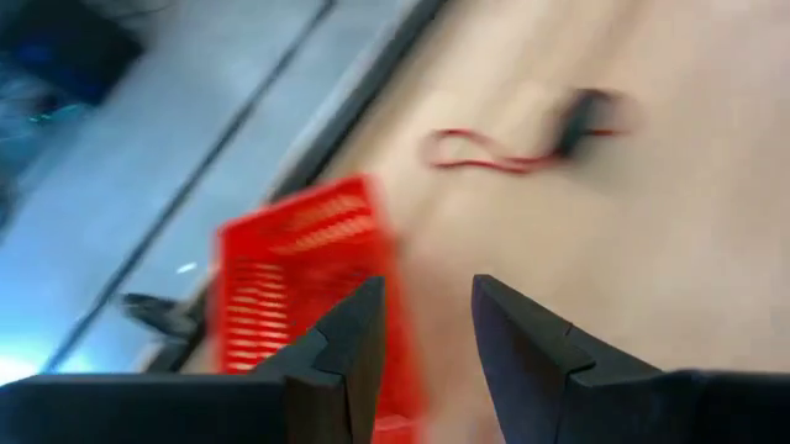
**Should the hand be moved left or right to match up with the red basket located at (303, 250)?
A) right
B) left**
B) left

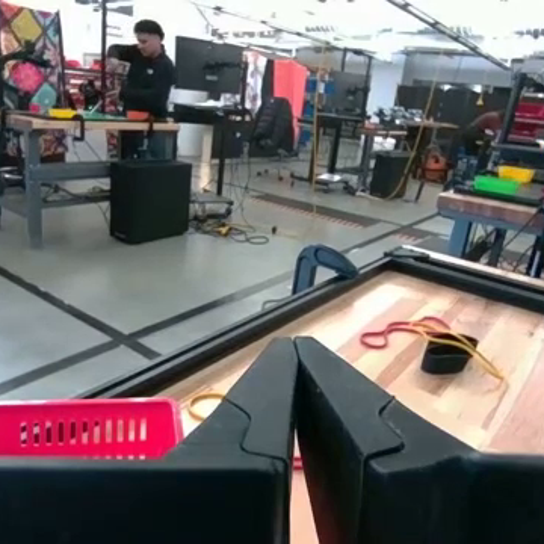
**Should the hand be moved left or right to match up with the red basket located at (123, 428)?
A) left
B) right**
A) left

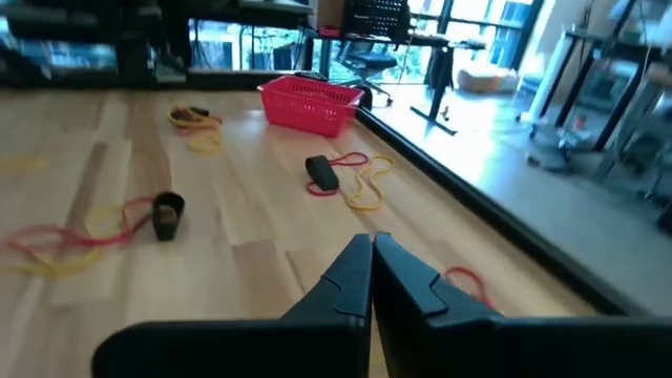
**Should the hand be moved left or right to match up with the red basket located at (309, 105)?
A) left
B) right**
A) left

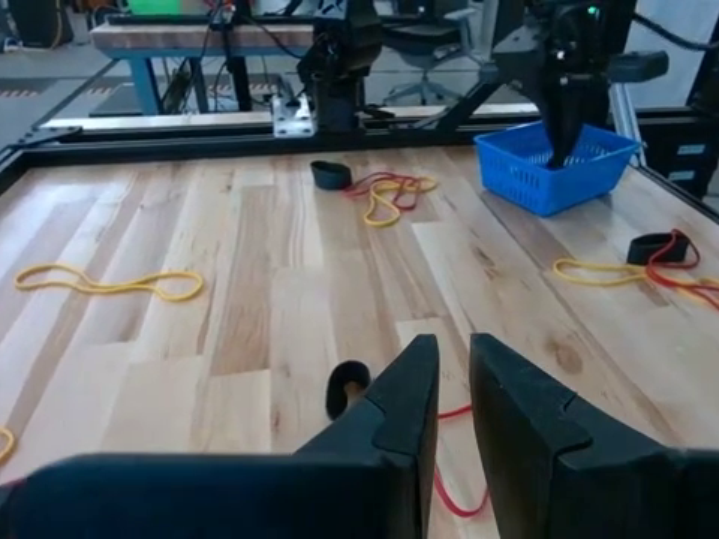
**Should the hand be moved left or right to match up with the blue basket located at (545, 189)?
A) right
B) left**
A) right

